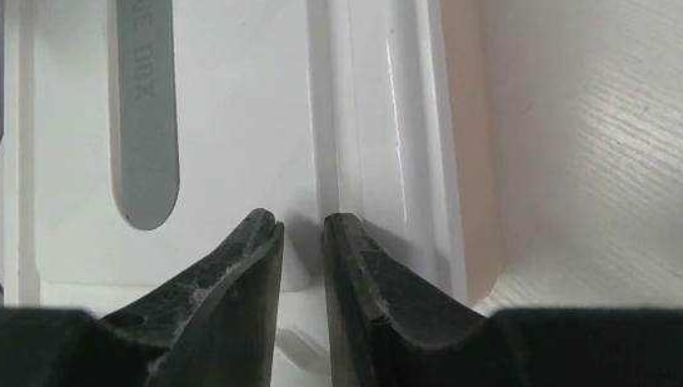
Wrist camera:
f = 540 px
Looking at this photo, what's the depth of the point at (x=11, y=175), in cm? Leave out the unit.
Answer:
23.4
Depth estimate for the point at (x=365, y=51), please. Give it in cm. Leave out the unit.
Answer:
14.1
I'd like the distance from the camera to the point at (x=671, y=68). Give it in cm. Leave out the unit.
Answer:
23.9
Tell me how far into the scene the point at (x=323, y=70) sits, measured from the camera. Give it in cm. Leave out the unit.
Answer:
15.0
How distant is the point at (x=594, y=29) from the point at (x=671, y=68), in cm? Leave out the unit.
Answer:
3.7
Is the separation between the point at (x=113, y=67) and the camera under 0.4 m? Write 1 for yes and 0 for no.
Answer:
1
